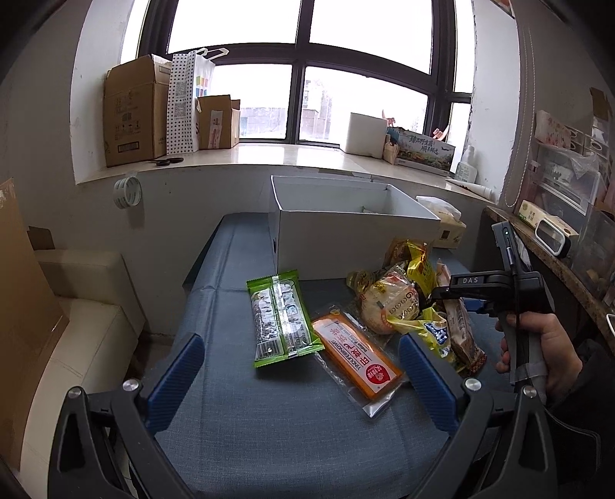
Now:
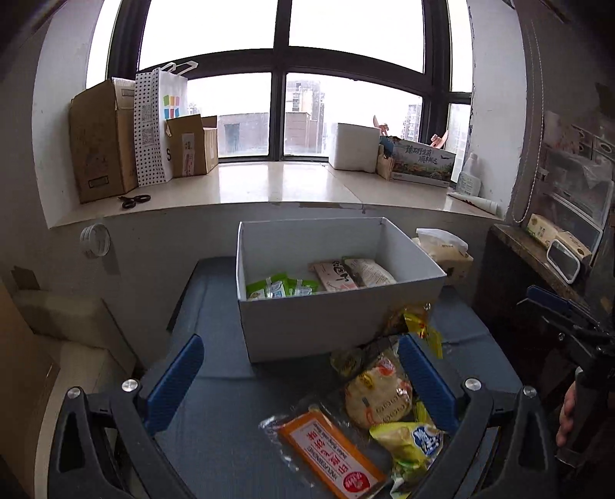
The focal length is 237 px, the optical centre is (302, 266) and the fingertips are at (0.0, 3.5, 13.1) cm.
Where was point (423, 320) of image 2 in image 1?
[422, 250]
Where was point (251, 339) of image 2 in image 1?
[283, 251]
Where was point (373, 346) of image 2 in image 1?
[382, 271]
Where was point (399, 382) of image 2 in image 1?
[406, 287]
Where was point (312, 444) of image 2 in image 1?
[336, 338]
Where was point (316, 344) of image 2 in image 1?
[335, 265]
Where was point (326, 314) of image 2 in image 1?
[345, 233]
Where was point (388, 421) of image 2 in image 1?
[401, 318]
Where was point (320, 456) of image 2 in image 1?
[343, 348]
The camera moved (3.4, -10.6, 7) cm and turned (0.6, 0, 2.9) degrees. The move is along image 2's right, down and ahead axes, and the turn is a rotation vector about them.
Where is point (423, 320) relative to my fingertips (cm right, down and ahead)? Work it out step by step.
In image 1: (422, 250)
Lens distortion: too large to triangulate
Depth ~ 30.3 cm
Right of the camera ~ 17.3 cm
Down from the camera ~ 7.9 cm
From the fingertips = (right, down, depth) - fingertips = (17.3, 7.9, 30.3) - (0.0, 3.5, 13.1) = (17.3, 4.4, 17.2) cm
Would the fingertips close on that exact spot? no
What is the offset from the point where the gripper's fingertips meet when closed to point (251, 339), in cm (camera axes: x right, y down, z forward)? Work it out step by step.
In image 1: (283, 251)
Lens distortion: small
With the camera's turn undone = (283, 251) rotated by (-0.6, 0, -2.9) degrees = (282, 254)
Disparity in y = 254 - 339 = -85 px
Pixels from centre = 254 - 266 = -12 px
Depth = (focal length * move down - pixels from centre * move ahead) / disparity = (237 * (-10.6) - (-12) * 7) / (-85) = (-2512.2 - (-84)) / (-85) = -2428.2 / (-85) = 28.6 cm
Right of the camera ~ -6.5 cm
Down from the camera ~ 9.4 cm
From the fingertips = (right, down, depth) - fingertips = (-6.5, 9.4, 28.6) - (0.0, 3.5, 13.1) = (-6.5, 5.9, 15.5) cm
Would the fingertips close on that exact spot? no
